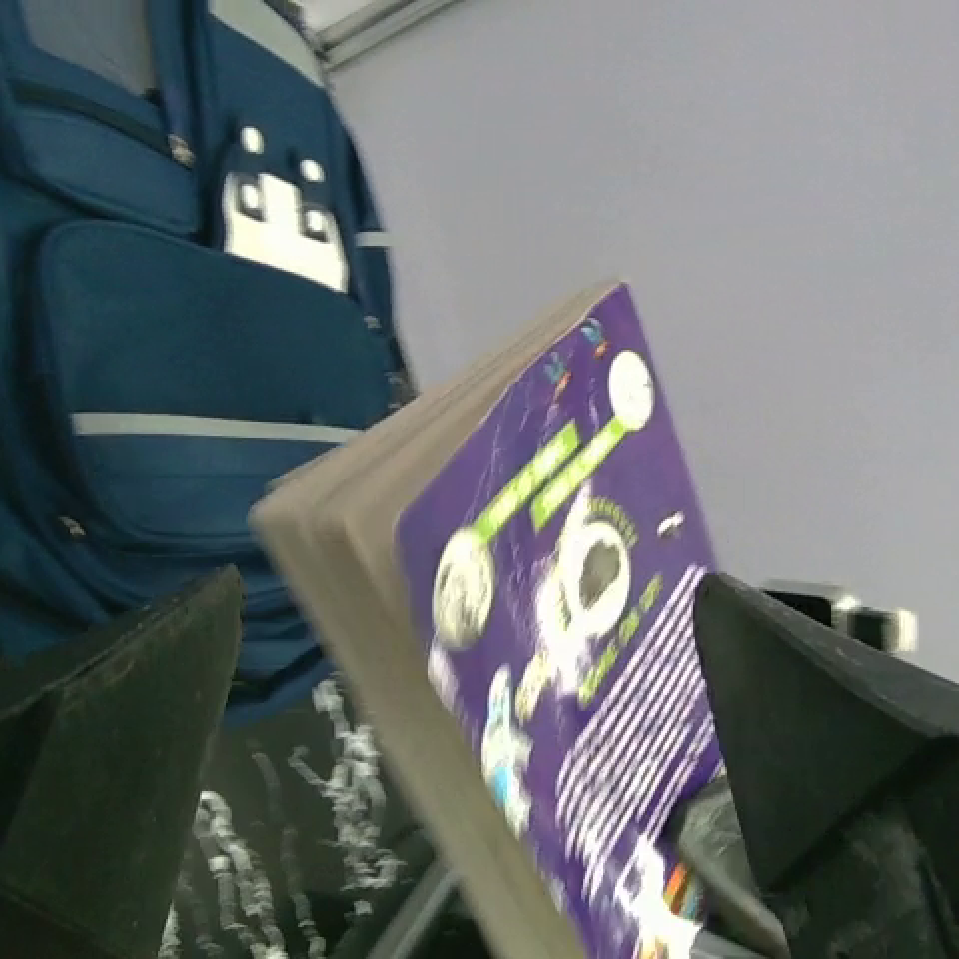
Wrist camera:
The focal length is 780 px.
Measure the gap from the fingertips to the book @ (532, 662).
Approximately 33 mm
